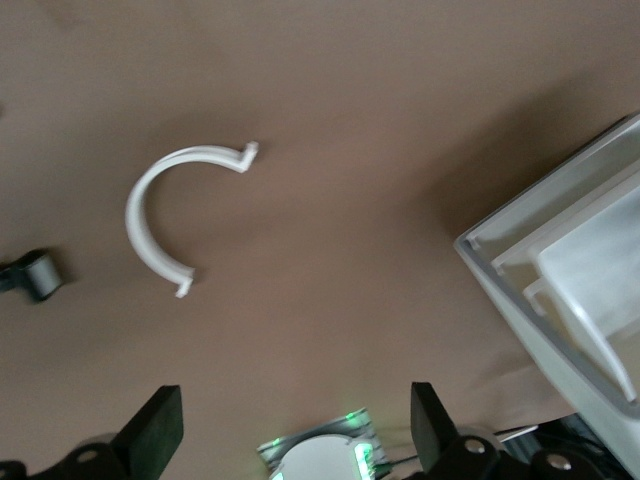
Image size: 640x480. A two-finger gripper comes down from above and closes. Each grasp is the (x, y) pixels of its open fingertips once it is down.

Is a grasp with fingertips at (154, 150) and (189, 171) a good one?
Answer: No

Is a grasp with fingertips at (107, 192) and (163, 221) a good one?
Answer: Yes

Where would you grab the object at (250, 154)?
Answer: [[124, 182], [155, 195]]

